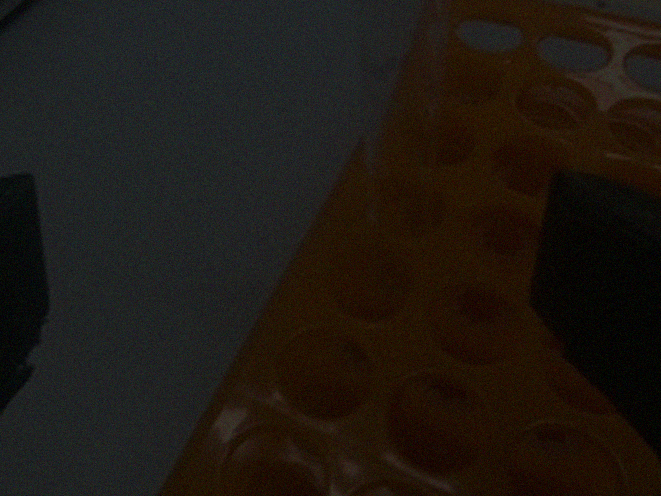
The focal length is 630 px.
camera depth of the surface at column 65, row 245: 19.9 centimeters.
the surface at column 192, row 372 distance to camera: 17.6 centimeters.
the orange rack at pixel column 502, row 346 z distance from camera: 13.1 centimeters.
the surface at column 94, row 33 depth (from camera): 25.9 centimeters.
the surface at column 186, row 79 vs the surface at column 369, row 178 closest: The surface at column 369, row 178.
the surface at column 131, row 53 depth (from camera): 25.2 centimeters.
